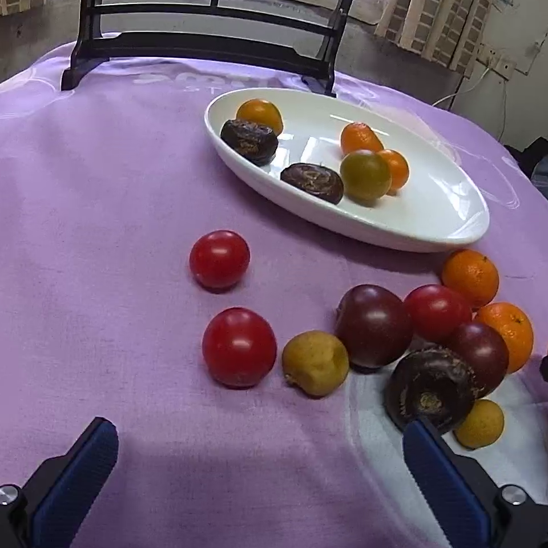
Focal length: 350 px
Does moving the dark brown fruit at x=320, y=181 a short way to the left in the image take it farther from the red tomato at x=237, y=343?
No
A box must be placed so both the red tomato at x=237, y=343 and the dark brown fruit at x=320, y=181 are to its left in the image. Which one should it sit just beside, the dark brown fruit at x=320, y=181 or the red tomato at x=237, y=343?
The dark brown fruit
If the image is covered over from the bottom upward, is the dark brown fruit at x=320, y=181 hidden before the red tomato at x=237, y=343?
No
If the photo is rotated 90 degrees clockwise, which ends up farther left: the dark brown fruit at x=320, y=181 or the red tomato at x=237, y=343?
The red tomato
